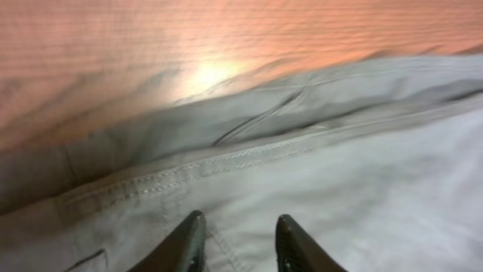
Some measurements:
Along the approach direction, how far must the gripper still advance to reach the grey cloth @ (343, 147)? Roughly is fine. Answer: around 4 inches
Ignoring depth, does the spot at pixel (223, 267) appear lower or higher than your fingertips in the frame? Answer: lower
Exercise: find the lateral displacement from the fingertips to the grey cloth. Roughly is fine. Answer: right by 3 inches
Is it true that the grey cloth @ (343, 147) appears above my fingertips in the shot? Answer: yes
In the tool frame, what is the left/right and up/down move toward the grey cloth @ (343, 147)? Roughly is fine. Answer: right by 3 inches; down by 1 inch
